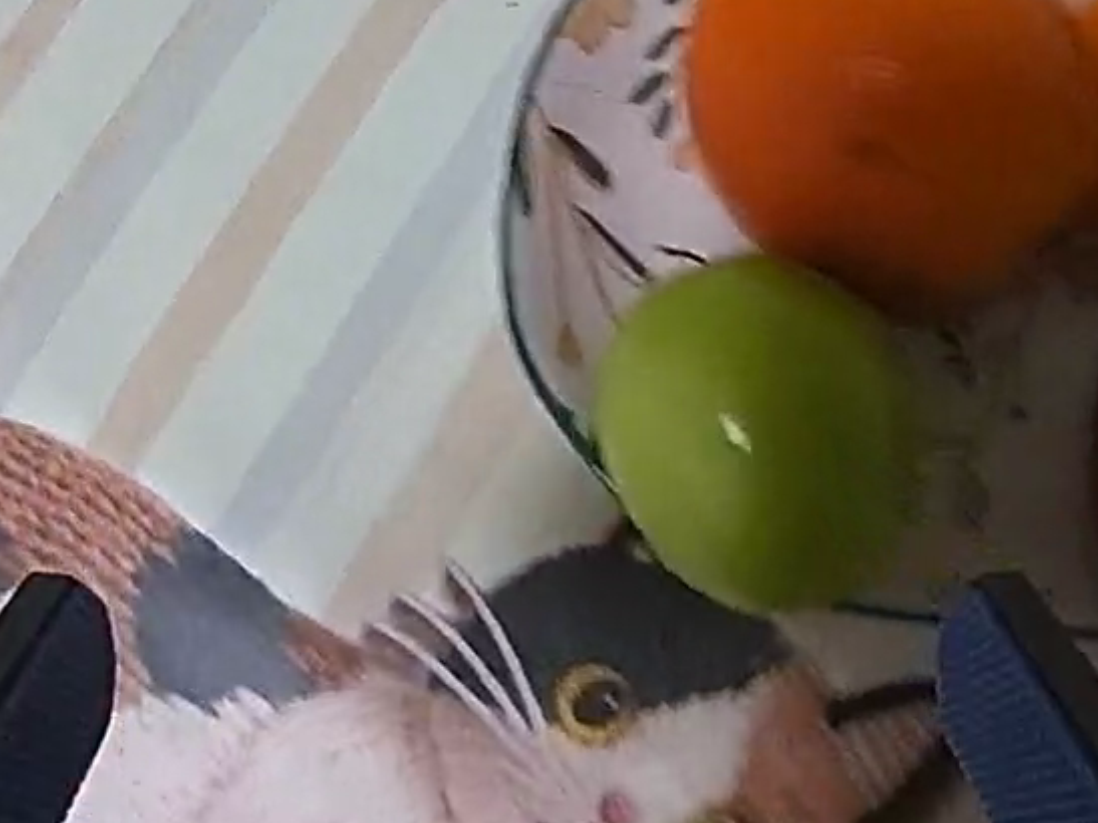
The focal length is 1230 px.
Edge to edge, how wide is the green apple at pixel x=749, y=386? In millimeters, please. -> 52
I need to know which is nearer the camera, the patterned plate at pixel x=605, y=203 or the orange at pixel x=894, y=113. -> orange
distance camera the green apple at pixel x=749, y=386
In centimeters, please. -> 18.9
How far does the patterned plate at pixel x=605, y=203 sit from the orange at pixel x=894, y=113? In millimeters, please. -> 75
